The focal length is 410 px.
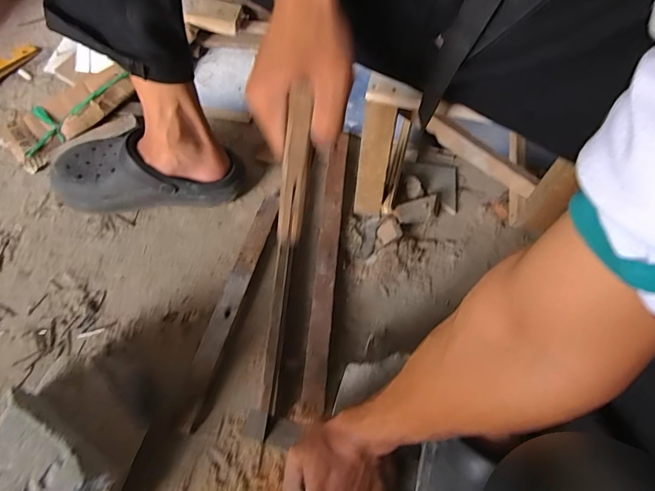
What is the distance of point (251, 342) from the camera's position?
555 millimetres

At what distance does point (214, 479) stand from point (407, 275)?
0.362m

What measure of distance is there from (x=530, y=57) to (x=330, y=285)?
0.361 m

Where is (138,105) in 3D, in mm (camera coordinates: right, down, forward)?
(-322, -238, 693)

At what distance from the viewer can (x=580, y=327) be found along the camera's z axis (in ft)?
0.564

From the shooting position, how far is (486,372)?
21.5 cm

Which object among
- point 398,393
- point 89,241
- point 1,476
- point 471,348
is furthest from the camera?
point 89,241

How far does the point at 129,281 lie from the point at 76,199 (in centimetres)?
14.2

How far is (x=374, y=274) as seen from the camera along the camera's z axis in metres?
0.595

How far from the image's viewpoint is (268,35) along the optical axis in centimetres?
28.5

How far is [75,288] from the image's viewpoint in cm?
57.3

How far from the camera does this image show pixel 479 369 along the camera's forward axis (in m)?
0.219

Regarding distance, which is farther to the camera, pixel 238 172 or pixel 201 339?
pixel 238 172

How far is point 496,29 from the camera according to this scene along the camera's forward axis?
12.32 inches

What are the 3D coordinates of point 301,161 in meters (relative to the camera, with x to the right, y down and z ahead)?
(-0.019, -0.061, 0.295)

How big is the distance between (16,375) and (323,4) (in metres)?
0.572

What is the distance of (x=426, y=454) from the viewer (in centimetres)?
38.5

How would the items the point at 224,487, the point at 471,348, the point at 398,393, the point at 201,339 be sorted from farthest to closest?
1. the point at 201,339
2. the point at 224,487
3. the point at 398,393
4. the point at 471,348

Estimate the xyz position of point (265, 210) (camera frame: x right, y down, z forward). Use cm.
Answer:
(-9.3, -5.3, 61.1)

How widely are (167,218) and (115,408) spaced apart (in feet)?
0.930

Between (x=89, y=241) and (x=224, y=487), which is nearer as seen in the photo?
(x=224, y=487)

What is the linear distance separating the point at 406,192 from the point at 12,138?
626 millimetres
